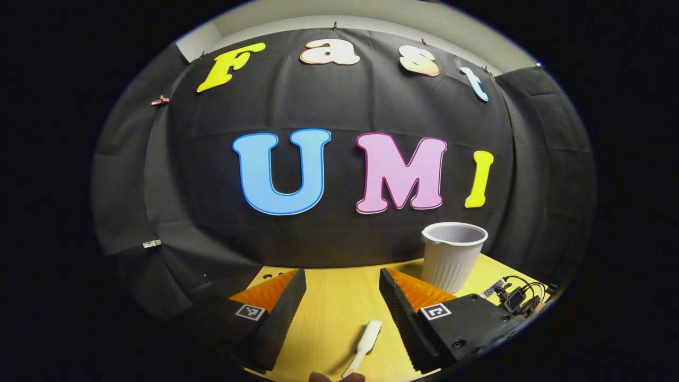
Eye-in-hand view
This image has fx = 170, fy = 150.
**Question:** Find the distance between pixel column 304, row 224 and the camera. Answer in m. Reply in plain English.
**Answer:** In this image, the depth of pixel column 304, row 224 is roughly 0.55 metres.

**Question:** Which is closer: pixel column 435, row 244, pixel column 375, row 156? Reply in plain English.
**Answer:** Pixel column 435, row 244 and pixel column 375, row 156 differ in depth, and the closer of them is pixel column 435, row 244.

**Question:** Estimate the distance between the camera and pixel column 232, row 171. Answer in m. Reply in plain English.
**Answer:** In camera coordinates, pixel column 232, row 171 has a depth of 0.47 metres.

**Question:** Please compare pixel column 253, row 246 and pixel column 340, row 74 and say which is nearer to the camera. Reply in plain English.
**Answer:** Of pixel column 253, row 246 and pixel column 340, row 74, the camera is closer to pixel column 340, row 74.

**Question:** Please report the distance between the lens and pixel column 406, row 286. Answer in m. Reply in plain English.
**Answer:** Measured from the camera, pixel column 406, row 286 is 0.10 metres away.

**Question:** Can you measure pixel column 406, row 286 to pixel column 340, row 74 in m? Reply in plain English.
**Answer:** The distance from pixel column 406, row 286 to pixel column 340, row 74 is 0.63 metres.

